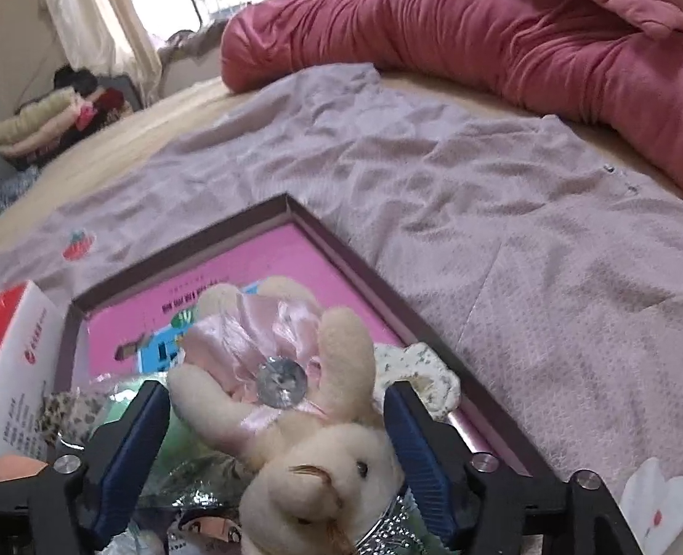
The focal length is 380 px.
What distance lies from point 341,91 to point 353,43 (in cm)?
22.9

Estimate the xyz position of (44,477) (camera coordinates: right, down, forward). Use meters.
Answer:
(-0.060, 0.042, 0.052)

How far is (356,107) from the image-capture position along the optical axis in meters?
0.563

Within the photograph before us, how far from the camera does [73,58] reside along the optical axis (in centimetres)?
178.7

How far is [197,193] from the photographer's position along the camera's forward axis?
1.438 ft

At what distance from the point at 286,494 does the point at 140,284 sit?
0.283m

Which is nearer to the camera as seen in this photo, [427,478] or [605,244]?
[427,478]

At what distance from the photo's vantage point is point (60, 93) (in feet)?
4.376

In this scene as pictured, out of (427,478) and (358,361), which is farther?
(358,361)

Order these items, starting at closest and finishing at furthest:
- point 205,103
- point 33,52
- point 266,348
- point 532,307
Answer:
point 266,348 < point 532,307 < point 205,103 < point 33,52

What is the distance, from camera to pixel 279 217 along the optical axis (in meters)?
0.333

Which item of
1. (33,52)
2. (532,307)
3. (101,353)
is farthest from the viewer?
(33,52)

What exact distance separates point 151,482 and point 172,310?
0.183 metres

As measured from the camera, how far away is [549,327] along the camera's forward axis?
0.620 ft

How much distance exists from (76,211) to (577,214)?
2.295 ft

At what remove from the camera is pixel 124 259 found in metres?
0.366

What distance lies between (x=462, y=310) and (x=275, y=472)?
160 millimetres

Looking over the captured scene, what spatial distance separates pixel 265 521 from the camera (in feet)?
0.260

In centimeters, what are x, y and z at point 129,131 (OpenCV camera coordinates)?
(-70.9, -51.5, 109.3)

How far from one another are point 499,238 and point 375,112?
34.5 cm

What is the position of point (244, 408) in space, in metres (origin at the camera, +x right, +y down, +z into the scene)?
(-0.026, 0.037, 0.100)

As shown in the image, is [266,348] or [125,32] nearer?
[266,348]

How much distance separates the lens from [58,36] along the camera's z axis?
1.660 m
